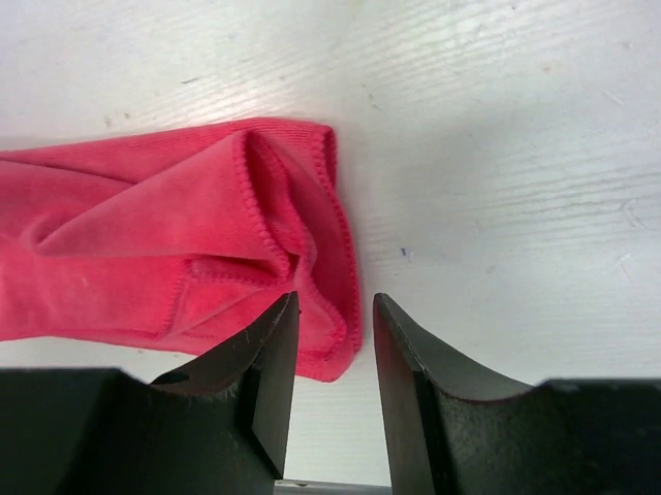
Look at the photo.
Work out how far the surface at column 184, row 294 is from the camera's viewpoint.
Its depth is about 23.5 centimeters.
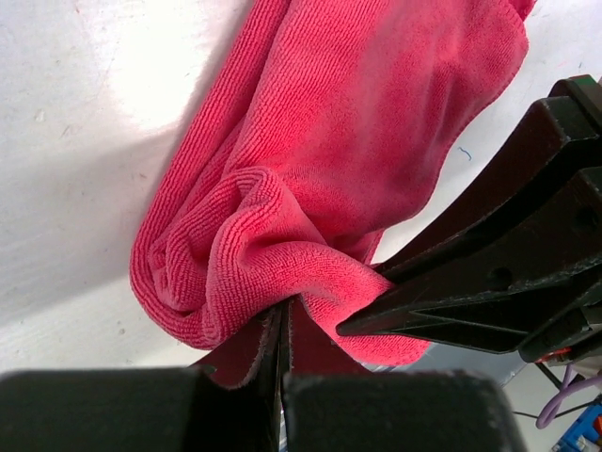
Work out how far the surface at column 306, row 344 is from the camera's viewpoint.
Its depth is about 8.7 centimeters.
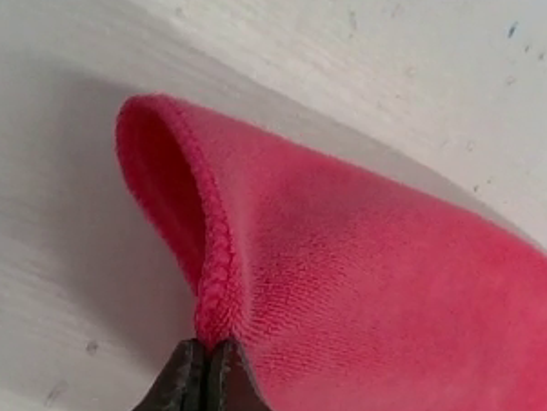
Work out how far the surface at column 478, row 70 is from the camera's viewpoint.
Its depth is about 28.1 centimeters.
